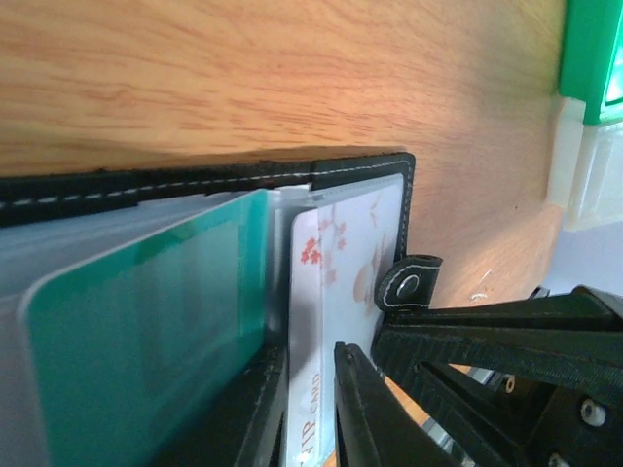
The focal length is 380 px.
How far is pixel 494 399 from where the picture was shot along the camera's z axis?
15.0 cm

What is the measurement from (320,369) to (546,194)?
0.377 metres

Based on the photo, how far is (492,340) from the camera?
119 mm

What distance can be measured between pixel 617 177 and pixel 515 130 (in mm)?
162

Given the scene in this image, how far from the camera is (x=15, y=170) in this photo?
0.052 metres

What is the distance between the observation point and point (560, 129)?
0.336 m

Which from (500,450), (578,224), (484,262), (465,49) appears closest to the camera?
(500,450)

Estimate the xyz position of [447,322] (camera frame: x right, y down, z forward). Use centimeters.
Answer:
(5.0, 3.3, 13.7)

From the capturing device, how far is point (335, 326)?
0.362ft

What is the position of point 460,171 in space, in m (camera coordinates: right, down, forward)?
(0.074, -0.029, 0.184)

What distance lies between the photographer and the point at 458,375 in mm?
148

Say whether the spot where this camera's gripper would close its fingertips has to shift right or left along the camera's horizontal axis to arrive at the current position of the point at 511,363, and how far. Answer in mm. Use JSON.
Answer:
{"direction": "right", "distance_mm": 61}

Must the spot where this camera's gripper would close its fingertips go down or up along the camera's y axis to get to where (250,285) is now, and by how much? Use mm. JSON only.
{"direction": "up", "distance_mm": 22}

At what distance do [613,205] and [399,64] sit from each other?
13.58 inches

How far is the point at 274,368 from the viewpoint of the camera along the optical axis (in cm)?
8.1

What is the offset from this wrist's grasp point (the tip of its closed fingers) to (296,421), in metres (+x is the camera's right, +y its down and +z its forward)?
(-0.004, 0.018, 0.008)

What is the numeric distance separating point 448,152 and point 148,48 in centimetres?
13.6

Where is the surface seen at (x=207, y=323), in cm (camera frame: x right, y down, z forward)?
(-1.9, 1.8, 7.4)

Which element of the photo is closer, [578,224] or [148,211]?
[148,211]

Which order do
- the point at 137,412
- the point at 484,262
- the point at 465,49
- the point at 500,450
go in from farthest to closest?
the point at 484,262
the point at 465,49
the point at 500,450
the point at 137,412

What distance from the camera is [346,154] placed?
10.9 cm

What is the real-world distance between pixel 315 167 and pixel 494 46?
138 millimetres

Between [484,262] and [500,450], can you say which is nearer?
[500,450]

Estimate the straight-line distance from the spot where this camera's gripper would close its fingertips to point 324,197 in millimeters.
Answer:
42

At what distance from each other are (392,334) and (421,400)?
0.025 metres

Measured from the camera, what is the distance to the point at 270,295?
90mm

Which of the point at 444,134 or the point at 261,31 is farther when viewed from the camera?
the point at 444,134
